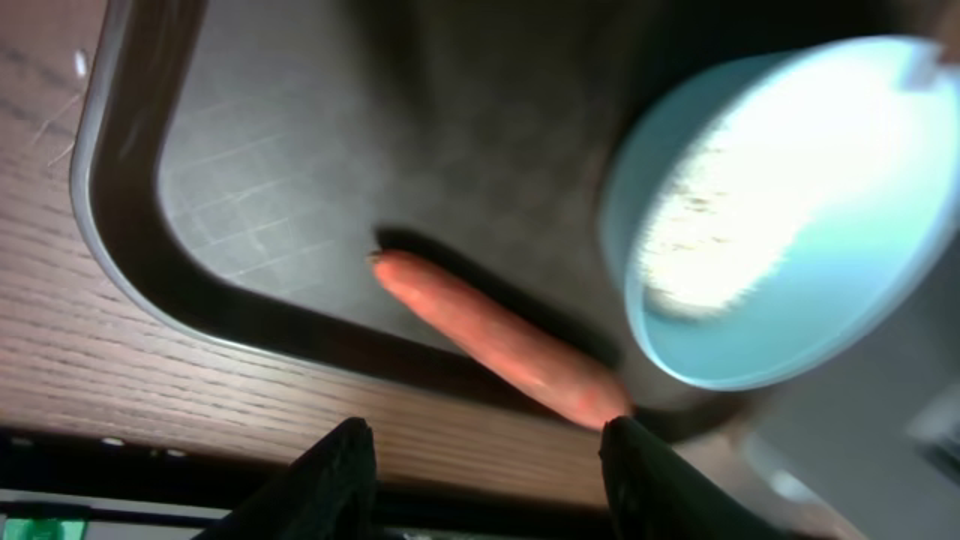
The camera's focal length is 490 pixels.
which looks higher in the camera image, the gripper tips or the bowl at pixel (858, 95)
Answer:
the bowl at pixel (858, 95)
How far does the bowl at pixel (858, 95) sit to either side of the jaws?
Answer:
right 115 mm
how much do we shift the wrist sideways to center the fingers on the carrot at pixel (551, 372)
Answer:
right 27 mm
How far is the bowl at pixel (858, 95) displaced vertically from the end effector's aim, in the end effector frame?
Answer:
up 56 mm
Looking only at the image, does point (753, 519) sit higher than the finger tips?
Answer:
no
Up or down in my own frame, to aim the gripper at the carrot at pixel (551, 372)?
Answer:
down
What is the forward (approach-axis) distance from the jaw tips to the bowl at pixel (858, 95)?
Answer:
roughly 85 mm
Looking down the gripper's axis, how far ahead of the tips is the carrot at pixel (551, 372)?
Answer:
roughly 80 mm
